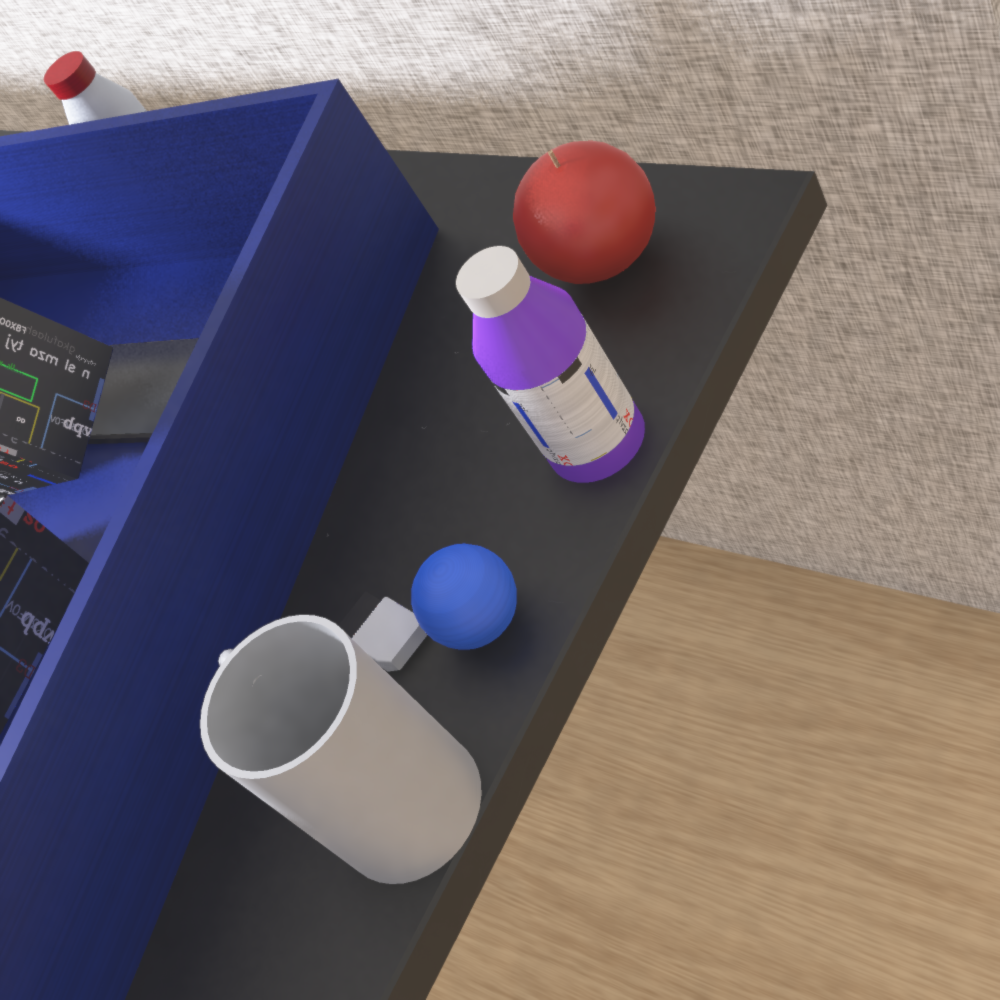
depth at the spot at (490,95) (cm) = 122
estimated depth of the mug located at (364,765) (cm) = 57
nearest to cam (the spot at (21,751)|the plug located at (383,630)) = spot at (21,751)
nearer item, the bottle located at (549,368) vs the spot at (378,169) = bottle located at (549,368)
the ball located at (464,596) depth value (cm) = 66
